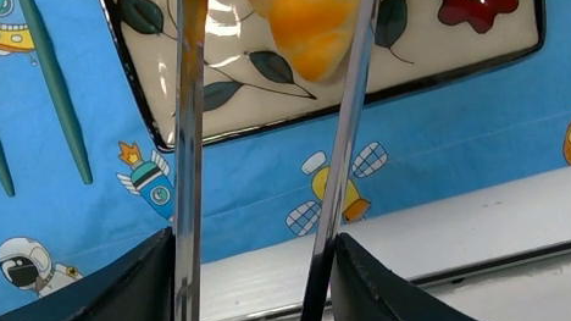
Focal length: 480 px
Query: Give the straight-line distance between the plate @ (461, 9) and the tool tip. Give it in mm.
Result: 175
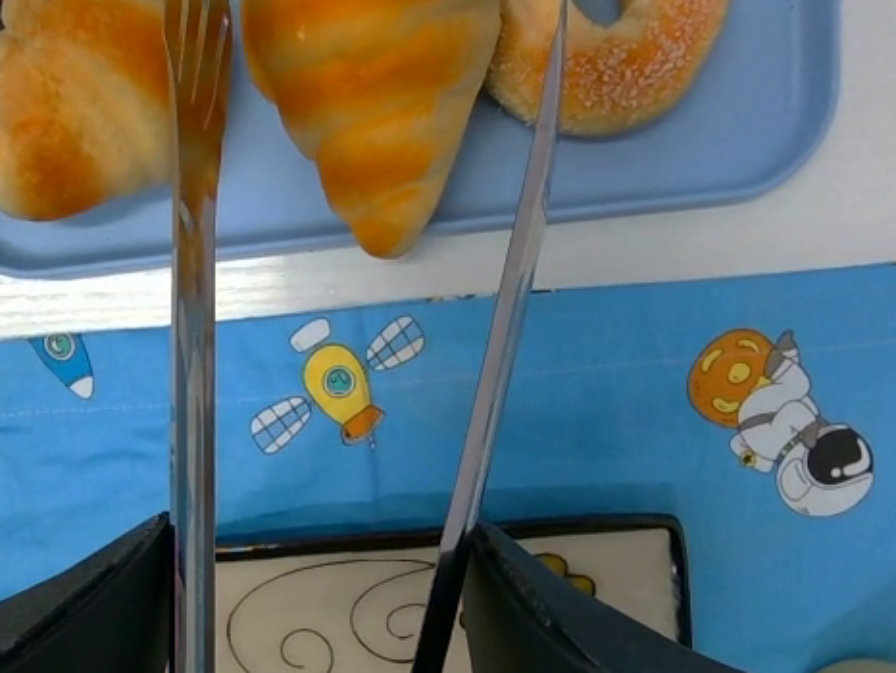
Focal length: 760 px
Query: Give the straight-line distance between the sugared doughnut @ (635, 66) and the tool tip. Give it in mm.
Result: 175
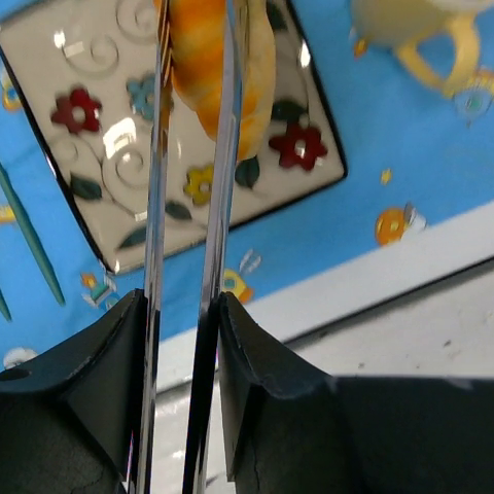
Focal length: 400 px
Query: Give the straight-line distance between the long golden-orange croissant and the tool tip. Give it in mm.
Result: 113
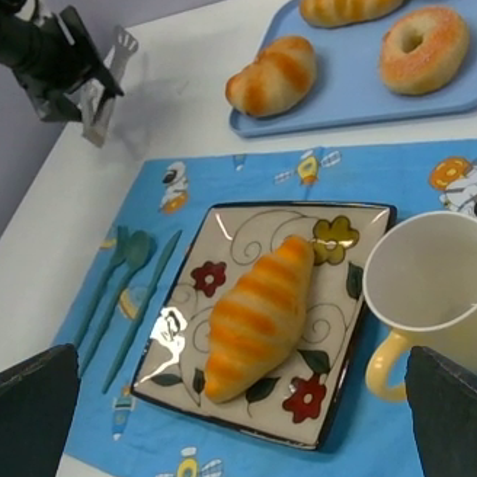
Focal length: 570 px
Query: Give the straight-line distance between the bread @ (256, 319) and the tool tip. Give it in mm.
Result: 296
